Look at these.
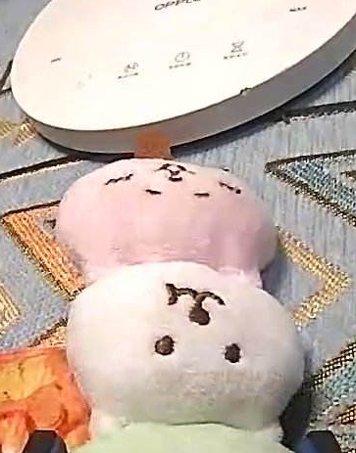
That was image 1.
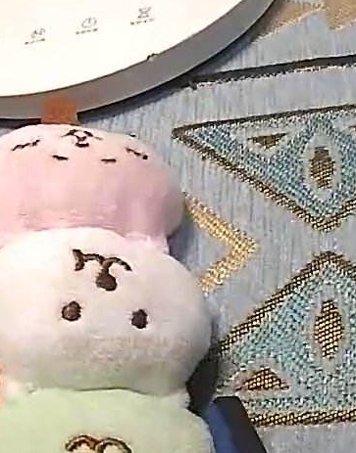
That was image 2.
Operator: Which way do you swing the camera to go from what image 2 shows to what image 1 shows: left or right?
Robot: left
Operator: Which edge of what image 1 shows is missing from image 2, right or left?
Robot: left
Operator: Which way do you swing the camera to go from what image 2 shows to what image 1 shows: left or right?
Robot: left
